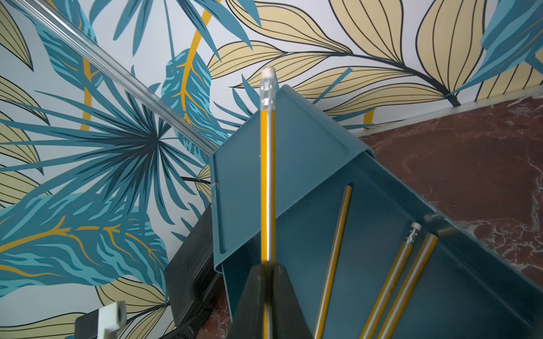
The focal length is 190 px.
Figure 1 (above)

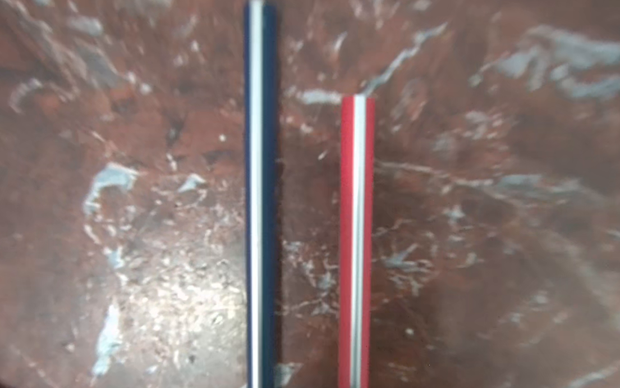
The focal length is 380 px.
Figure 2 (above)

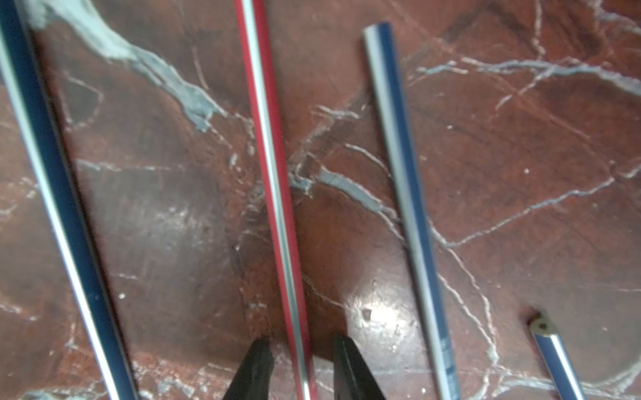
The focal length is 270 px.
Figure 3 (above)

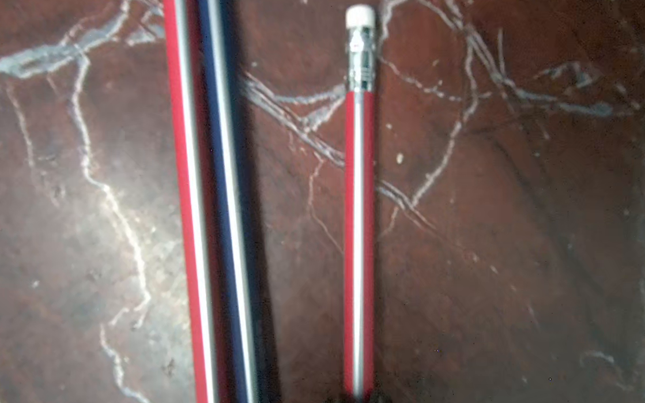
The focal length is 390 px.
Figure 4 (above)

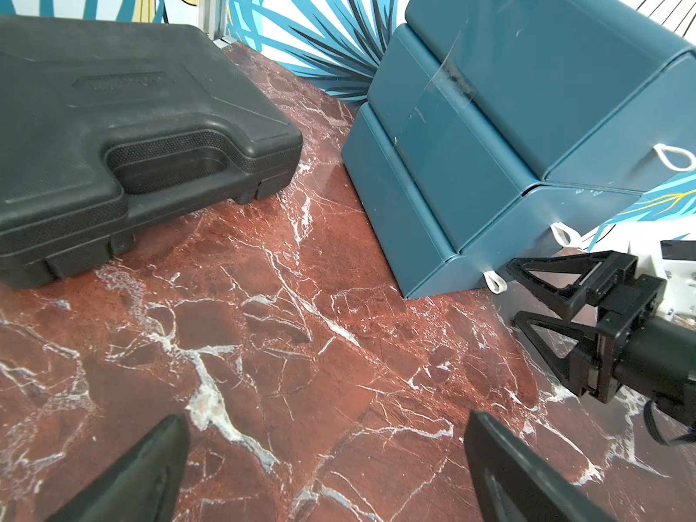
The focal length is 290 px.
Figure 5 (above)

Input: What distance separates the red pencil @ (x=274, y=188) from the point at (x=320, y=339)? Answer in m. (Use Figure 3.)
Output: 0.05 meters.
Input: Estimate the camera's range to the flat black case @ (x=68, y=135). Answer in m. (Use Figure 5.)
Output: 0.17 meters.
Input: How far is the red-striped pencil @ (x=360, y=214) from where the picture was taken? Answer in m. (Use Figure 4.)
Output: 0.10 meters.
